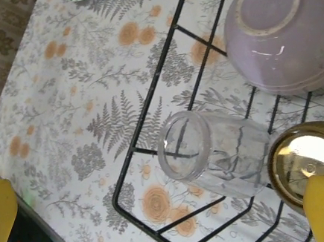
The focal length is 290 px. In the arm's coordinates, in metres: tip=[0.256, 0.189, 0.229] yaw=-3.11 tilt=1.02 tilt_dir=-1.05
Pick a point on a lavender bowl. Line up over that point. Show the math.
Lavender bowl: at (292, 29)
Where the gripper would land: (273, 196)
Offset right in the image ≈ 0.032 m
Offset up in the image ≈ 0.113 m
Image right, in the arm's axes = (cos(yaw), sin(yaw)) = (cos(-3.11), sin(-3.11)) = (-1.000, -0.032)
Image up, in the arm's axes = (-sin(yaw), cos(yaw)) = (0.032, -1.000)
Move = offset right × image right + offset up × image up = 0.032 × (-1.000, -0.032) + 0.113 × (0.032, -1.000) = (-0.028, -0.114) m
New position = tip + move = (0.256, 0.189) + (-0.028, -0.114) = (0.228, 0.075) m
Distance to move = √((-0.028)² + (-0.114)²) = 0.117 m
Already lined up (within 0.02 m)? 0.117 ≥ 0.02, so no
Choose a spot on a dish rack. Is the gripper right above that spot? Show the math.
Dish rack: at (161, 59)
Where the gripper would land: (273, 196)
Offset right in the image ≈ -0.069 m
Offset up in the image ≈ 0.110 m
Image right, in the arm's axes = (cos(yaw), sin(yaw)) = (cos(-3.11), sin(-3.11)) = (-1.000, -0.032)
Image up, in the arm's axes = (-sin(yaw), cos(yaw)) = (0.032, -1.000)
Move = offset right × image right + offset up × image up = -0.069 × (-1.000, -0.032) + 0.110 × (0.032, -1.000) = (0.073, -0.108) m
New position = tip + move = (0.256, 0.189) + (0.073, -0.108) = (0.329, 0.081) m
Distance to move = √(0.073² + (-0.108)²) = 0.130 m
Lined up (within 0.02 m)? 0.130 ≥ 0.02, so no
